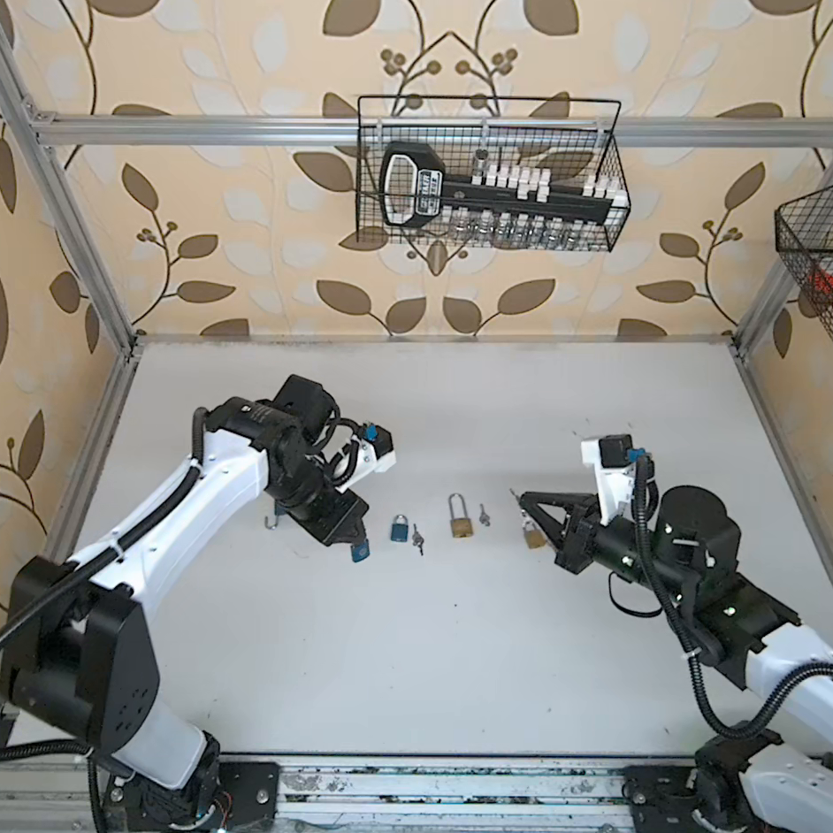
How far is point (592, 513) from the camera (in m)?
0.691
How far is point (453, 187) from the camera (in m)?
0.859
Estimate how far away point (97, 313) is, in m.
1.194
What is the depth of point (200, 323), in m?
1.252
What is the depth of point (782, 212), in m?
0.865
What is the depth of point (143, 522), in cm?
49.5
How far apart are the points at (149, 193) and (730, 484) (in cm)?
103.2
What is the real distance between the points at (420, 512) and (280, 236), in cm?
50.9
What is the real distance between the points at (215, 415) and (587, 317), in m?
0.841
